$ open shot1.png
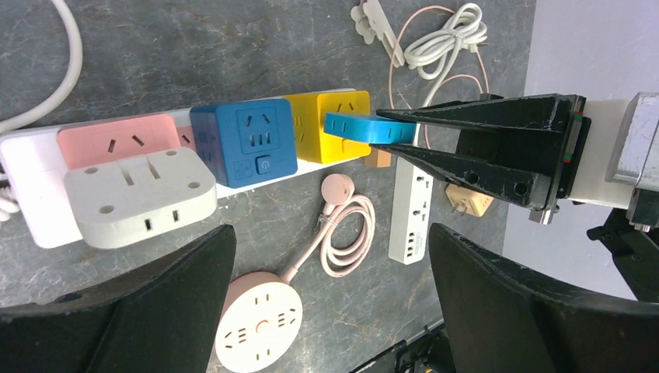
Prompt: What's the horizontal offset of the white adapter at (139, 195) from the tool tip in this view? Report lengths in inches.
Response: left 3.8

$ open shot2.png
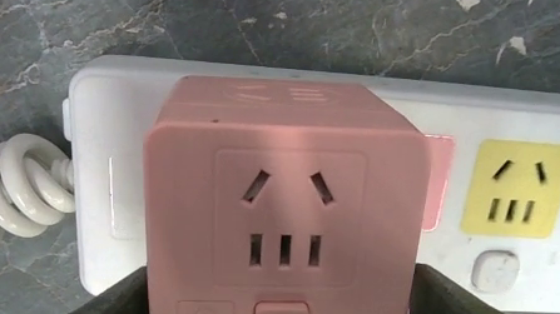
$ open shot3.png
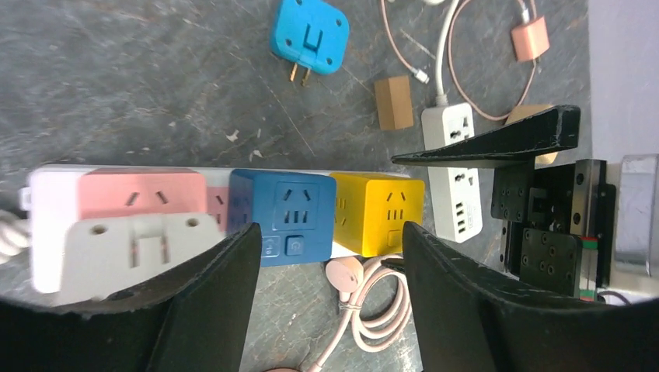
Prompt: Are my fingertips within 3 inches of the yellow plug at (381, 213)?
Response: nope

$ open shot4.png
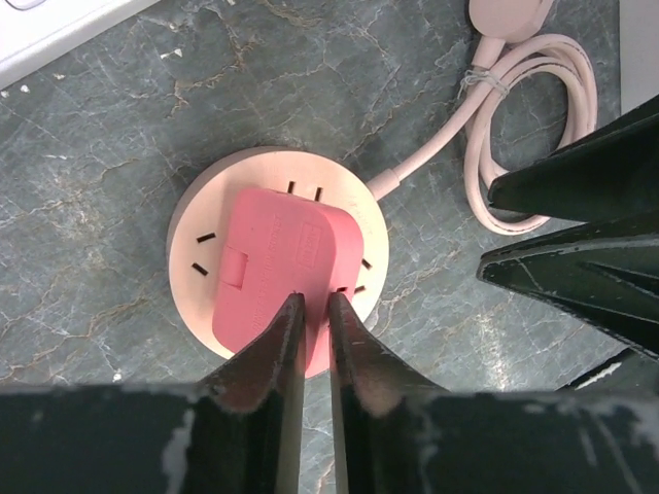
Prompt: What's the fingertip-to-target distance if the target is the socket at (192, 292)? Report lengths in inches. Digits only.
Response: 2.5

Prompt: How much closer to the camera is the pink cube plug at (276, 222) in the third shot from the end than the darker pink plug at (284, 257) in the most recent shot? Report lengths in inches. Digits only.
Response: 1.7

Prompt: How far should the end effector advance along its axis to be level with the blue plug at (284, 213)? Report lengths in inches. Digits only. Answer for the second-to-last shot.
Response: 1.6

